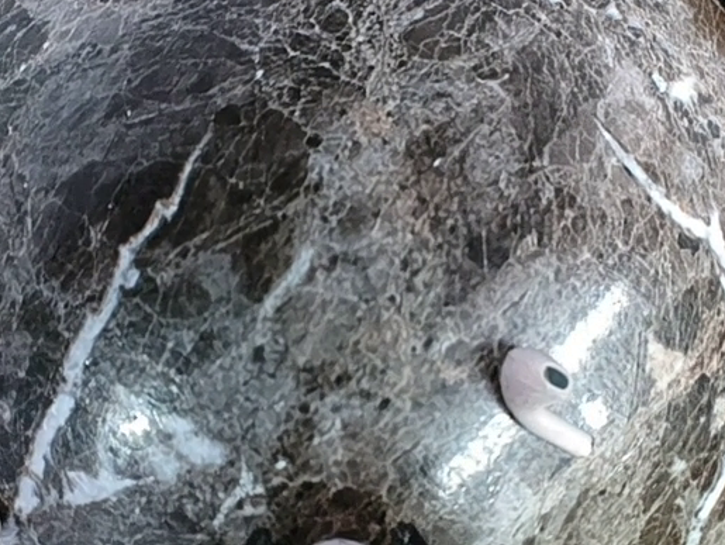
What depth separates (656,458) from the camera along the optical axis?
0.344ft

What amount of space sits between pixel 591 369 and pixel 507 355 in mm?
26

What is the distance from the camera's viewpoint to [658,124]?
0.114 metres

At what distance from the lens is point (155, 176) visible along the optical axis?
0.331ft

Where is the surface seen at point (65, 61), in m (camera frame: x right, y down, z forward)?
(-0.076, -0.056, 0.101)

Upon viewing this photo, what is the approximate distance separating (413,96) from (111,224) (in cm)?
7.5

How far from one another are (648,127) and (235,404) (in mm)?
127

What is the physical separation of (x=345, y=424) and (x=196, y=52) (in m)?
0.093

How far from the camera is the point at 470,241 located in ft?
0.346

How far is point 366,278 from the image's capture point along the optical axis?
10.3cm

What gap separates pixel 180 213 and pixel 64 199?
0.031 meters

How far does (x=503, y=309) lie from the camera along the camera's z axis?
0.344ft

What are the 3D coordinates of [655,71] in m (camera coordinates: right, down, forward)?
(0.087, -0.059, 0.116)

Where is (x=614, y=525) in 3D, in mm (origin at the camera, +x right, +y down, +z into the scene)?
(67, 64, 102)

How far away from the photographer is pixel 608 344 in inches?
4.19

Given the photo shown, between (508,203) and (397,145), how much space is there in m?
0.029

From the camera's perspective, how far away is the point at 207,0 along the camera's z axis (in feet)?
0.348

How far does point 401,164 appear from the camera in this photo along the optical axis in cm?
10.6
